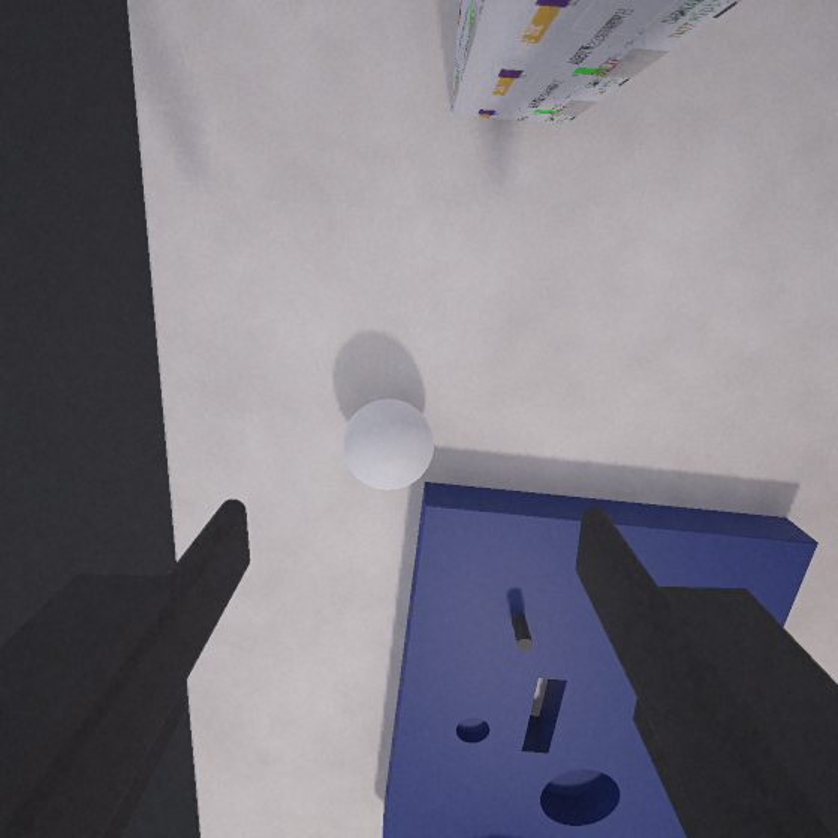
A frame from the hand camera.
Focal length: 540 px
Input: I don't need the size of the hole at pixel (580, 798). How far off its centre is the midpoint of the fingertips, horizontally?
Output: 22.9 centimeters
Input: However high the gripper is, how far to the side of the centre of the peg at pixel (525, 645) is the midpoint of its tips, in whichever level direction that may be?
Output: 10.3 centimeters
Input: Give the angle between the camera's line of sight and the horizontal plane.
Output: 71 deg
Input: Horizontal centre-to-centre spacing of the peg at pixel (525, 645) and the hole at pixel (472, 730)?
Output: 7.3 centimeters
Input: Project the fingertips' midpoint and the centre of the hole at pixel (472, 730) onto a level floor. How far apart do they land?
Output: 16.4 centimeters
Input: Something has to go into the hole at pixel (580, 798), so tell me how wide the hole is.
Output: 4.3 centimeters
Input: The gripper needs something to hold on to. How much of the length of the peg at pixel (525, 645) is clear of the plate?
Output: 1.7 centimeters
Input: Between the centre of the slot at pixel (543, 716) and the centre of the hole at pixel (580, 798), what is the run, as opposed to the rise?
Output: 6.3 centimeters
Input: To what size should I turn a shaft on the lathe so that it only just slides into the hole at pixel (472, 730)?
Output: 1.7 centimeters
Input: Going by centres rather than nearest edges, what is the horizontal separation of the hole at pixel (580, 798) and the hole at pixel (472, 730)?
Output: 7.7 centimeters
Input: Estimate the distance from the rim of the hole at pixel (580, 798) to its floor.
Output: 1.7 centimeters
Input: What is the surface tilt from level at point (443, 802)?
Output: 0 deg
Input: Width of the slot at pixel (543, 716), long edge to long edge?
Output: 1.4 centimeters
